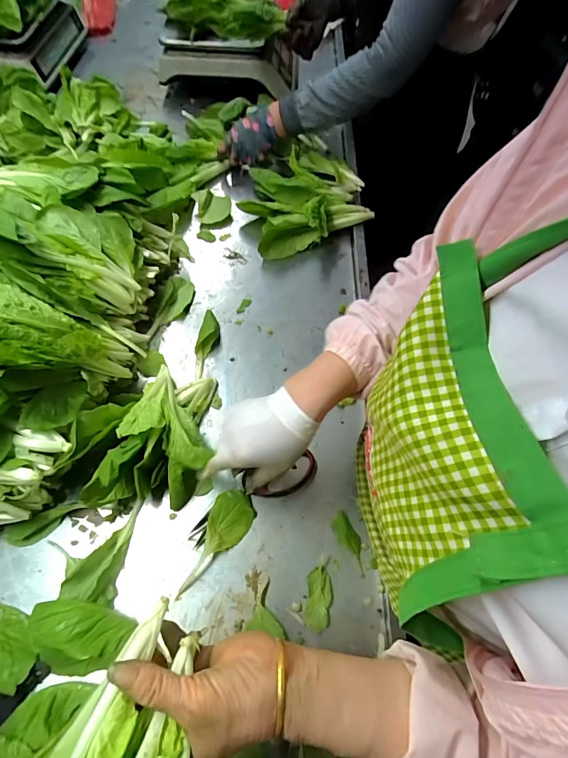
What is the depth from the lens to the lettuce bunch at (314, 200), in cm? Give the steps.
Opposite edges: (245, 212), (346, 164)
Actual size across the line of sight ≈ 21.7 cm
Size in the image = √((346 − 245)² + (212 − 164)²) = 112 px
Focal length ≈ 380 px
Depth = focal length × actual size ÷ size in the image = 380 × 21.7 ÷ 112 = 73.6 cm
